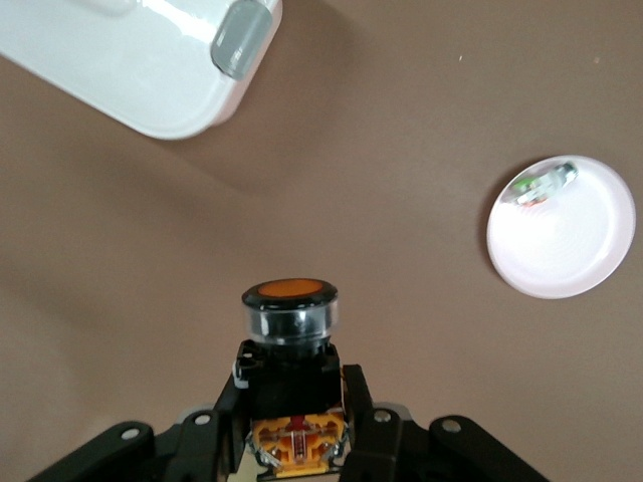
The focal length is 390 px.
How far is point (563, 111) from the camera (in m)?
0.489
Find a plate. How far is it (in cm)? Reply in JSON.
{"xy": [555, 248], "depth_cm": 51.8}
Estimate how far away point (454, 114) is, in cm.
49.5
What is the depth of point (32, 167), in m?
0.524
